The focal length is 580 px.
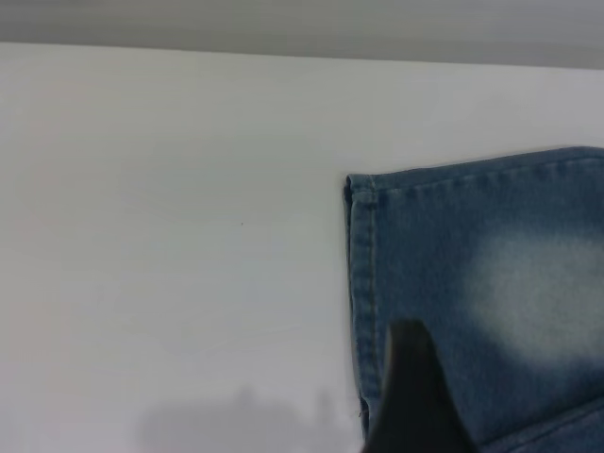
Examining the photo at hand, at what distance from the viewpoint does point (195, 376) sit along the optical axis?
372mm

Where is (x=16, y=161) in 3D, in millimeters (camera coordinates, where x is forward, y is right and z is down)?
(414, -207, -51)

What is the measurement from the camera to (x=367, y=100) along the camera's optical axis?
1.543 feet

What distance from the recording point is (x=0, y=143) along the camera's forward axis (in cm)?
41.8

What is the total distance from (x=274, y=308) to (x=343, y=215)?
88 mm

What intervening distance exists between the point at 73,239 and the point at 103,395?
10.9cm

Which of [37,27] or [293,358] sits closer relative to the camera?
[293,358]

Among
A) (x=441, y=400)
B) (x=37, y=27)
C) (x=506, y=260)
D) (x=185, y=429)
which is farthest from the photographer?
(x=37, y=27)

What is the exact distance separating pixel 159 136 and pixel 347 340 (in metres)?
0.206

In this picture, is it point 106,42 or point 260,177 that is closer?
point 260,177

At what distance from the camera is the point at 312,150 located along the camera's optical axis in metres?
0.447

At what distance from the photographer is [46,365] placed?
14.28 inches

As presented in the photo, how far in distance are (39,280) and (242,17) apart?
0.903 feet

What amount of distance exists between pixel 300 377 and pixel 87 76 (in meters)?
0.280

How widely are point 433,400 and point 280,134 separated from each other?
0.373 m

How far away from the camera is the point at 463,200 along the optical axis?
43.6cm

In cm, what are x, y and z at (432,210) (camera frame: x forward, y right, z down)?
(43.1, 9.3, -1.7)

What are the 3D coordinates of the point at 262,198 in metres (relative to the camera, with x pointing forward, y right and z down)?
(0.426, -0.033, -0.026)

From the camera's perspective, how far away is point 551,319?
409 mm

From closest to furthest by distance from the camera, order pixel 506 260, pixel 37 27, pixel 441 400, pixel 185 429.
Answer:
pixel 441 400 < pixel 185 429 < pixel 506 260 < pixel 37 27

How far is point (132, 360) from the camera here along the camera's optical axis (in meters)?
0.371

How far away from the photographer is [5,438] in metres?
0.344
